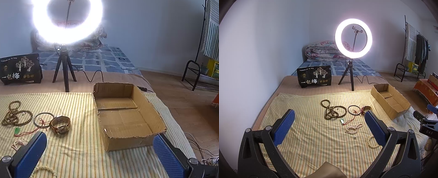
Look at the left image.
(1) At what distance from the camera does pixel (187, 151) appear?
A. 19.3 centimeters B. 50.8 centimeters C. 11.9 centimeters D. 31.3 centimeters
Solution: D
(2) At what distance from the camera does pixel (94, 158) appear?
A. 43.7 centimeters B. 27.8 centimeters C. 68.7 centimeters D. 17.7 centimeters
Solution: B
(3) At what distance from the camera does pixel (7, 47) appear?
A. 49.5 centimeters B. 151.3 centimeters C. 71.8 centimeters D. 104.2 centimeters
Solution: C
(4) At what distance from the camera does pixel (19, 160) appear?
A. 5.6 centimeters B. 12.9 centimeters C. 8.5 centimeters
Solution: A
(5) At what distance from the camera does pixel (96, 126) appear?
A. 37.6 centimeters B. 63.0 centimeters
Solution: A
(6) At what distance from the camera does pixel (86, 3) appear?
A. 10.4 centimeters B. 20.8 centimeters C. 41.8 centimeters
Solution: C
